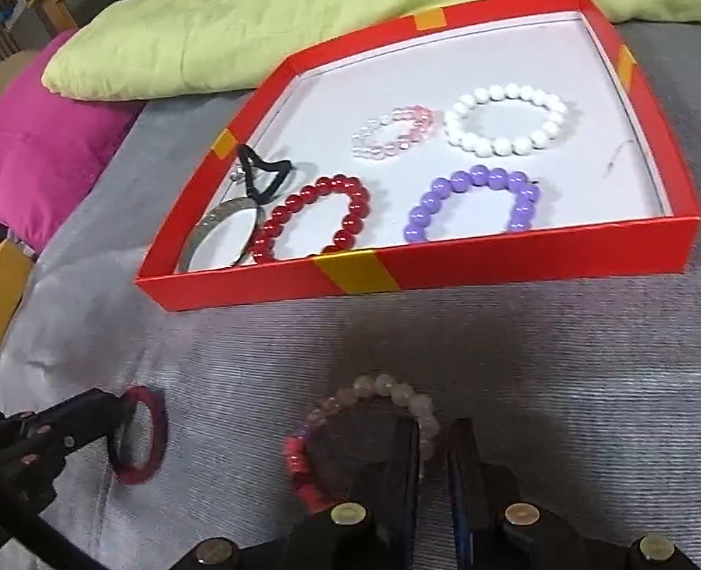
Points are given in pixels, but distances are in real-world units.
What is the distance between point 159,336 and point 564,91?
0.900 feet

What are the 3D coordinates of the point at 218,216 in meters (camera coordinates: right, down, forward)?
(-0.085, -0.044, 0.269)

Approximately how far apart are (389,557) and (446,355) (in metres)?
0.091

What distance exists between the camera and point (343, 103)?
306 millimetres

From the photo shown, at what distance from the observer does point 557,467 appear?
11.0cm

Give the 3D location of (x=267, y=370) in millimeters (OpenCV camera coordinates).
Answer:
(-36, 36, 183)

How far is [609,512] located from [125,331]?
0.917 ft

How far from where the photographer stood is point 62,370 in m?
0.275

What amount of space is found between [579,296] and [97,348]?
29.2cm

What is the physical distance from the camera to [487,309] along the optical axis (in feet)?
0.505

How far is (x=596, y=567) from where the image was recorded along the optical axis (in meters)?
0.057

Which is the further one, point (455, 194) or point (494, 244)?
point (455, 194)

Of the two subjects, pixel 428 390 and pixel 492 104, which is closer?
pixel 428 390

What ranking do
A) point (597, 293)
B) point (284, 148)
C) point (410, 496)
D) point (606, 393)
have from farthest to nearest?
point (284, 148)
point (597, 293)
point (606, 393)
point (410, 496)

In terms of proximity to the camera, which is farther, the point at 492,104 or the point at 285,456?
the point at 492,104

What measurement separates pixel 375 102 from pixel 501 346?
0.684 ft

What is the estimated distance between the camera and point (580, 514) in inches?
3.88

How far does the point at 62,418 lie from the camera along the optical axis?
166mm

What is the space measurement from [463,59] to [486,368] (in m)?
0.241

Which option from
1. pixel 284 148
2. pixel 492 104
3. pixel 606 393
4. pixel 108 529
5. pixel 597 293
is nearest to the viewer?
pixel 606 393

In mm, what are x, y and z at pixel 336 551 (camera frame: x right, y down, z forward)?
(-4, 46, 66)

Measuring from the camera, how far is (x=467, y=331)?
0.500 feet

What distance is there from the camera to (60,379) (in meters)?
0.270
